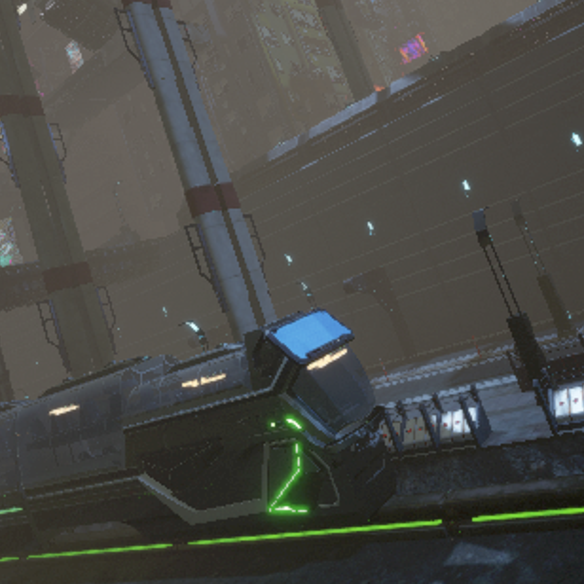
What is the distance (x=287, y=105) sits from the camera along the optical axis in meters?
48.9

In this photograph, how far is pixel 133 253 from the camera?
139ft

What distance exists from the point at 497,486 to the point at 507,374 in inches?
322

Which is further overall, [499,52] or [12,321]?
[12,321]

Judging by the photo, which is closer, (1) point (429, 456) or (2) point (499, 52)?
(1) point (429, 456)

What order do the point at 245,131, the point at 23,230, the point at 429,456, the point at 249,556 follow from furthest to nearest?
1. the point at 23,230
2. the point at 245,131
3. the point at 249,556
4. the point at 429,456

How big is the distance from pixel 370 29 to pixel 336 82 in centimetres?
1200

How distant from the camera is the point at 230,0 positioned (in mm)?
49428

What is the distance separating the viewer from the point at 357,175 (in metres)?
33.3

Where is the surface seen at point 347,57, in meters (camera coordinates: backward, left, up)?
(-35.06, -3.43, 14.41)

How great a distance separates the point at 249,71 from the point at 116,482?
127ft

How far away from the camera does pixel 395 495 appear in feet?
54.5

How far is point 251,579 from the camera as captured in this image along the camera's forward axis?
56.9 feet

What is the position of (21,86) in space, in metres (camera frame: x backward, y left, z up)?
(-30.13, 13.79, 10.60)

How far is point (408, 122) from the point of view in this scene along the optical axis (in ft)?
100

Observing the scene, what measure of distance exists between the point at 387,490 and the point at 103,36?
116 ft

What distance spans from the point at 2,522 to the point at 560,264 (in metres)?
25.3

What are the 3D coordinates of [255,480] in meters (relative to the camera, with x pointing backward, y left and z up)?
(-17.43, 0.93, -4.74)

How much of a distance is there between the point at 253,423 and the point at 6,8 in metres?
26.9

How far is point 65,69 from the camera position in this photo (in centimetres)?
6568

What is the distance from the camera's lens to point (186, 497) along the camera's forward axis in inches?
738

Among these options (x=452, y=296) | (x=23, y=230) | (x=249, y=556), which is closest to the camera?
(x=249, y=556)
